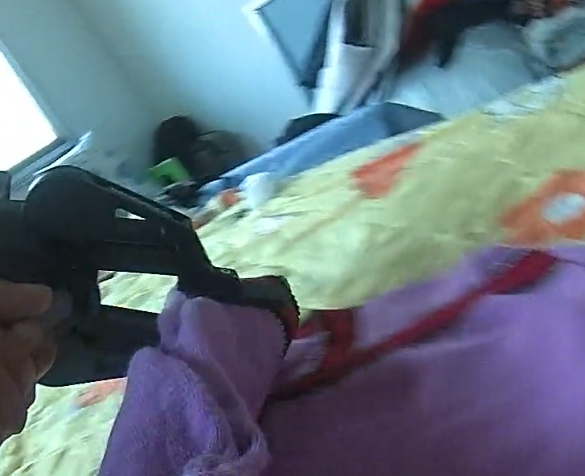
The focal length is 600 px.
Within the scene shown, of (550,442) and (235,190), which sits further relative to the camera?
(235,190)

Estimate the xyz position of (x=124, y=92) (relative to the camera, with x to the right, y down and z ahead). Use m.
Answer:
(-0.873, -0.814, 3.125)

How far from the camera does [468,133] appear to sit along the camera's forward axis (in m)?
0.620

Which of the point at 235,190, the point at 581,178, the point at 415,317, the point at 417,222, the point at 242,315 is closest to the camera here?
the point at 242,315

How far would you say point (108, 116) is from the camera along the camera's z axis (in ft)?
9.860

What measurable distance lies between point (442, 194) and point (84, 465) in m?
0.368

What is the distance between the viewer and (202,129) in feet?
10.434

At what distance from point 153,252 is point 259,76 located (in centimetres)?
273.6

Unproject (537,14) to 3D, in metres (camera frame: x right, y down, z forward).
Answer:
(0.802, -0.751, 1.754)

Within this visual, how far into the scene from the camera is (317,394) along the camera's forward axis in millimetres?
315

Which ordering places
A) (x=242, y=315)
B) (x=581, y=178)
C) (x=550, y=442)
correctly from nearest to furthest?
(x=550, y=442)
(x=242, y=315)
(x=581, y=178)

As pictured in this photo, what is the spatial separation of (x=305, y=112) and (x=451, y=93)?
109.1 cm

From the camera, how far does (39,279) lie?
0.254 m

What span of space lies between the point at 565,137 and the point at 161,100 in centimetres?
297.9

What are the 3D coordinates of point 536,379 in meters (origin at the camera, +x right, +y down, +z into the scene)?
(0.101, 0.053, 0.229)

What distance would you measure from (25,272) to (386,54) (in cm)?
174.7

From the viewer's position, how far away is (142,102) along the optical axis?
319.0 centimetres

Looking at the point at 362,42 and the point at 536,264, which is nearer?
the point at 536,264

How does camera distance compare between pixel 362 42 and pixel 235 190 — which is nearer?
pixel 235 190

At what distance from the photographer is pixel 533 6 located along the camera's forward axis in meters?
1.742

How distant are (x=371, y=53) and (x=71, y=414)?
157.7 centimetres

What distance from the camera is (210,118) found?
314.5 cm

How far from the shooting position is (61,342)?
26.2cm
